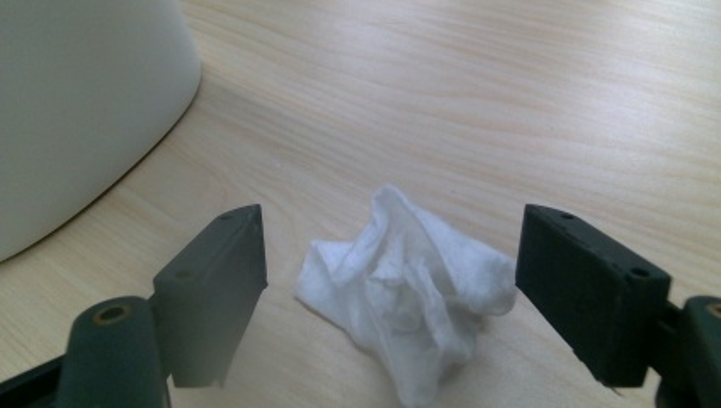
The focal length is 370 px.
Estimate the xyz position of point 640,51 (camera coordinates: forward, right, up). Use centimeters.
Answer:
(21.6, 16.6, 9.0)

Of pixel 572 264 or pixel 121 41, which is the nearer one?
pixel 572 264

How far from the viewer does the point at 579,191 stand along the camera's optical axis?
0.167 metres

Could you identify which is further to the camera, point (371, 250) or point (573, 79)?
point (573, 79)

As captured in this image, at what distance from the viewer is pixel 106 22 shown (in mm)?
150

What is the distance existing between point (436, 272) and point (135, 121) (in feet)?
0.535

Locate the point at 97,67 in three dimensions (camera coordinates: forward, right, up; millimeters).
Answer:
(153, -109, 58)

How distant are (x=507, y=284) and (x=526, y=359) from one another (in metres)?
0.057

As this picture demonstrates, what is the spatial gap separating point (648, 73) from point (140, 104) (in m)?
0.270

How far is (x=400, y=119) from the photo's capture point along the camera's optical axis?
0.645 feet

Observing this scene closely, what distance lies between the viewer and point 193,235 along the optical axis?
0.167m

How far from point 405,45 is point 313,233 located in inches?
5.50

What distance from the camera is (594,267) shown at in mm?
73

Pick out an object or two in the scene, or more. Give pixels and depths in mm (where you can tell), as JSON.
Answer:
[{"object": "crumpled tissue", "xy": [408, 294]}, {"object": "tabletop", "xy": [526, 109], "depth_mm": 196}]

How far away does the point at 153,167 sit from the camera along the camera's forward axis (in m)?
0.189

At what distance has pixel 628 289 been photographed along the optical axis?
66mm

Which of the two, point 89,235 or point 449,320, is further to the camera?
point 89,235

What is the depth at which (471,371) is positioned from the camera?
0.131m
